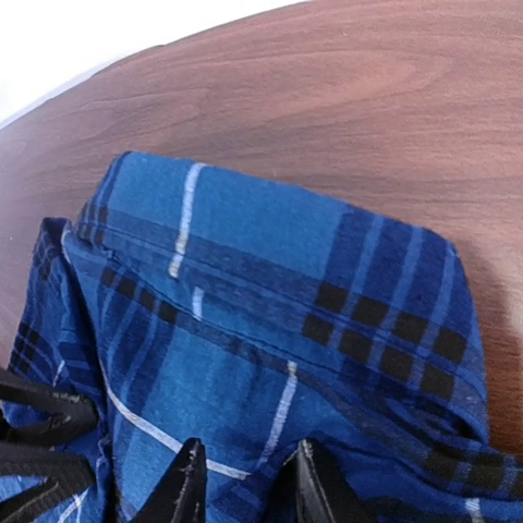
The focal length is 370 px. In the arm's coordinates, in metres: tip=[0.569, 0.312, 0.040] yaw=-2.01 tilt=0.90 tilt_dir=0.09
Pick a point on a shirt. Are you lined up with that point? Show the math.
Shirt: pixel (235, 311)
Spot straight below the gripper: (253, 456)
Error right in the image ≈ -0.002 m
Error up in the image ≈ 0.041 m
Image right, in the arm's axes = (cos(yaw), sin(yaw)) = (cos(-2.01), sin(-2.01)) = (-0.425, -0.905)
Image up, in the arm's axes = (-sin(yaw), cos(yaw)) = (0.905, -0.425)
Move = error right × image right + error up × image up = -0.002 × (-0.425, -0.905) + 0.041 × (0.905, -0.425) = (0.038, -0.016) m
New position = tip + move = (0.569, 0.312) + (0.038, -0.016) = (0.607, 0.296) m
Distance to move = √(0.038² + (-0.016)²) = 0.041 m
Lined up (within 0.02 m)? 0.041 ≥ 0.02, so no
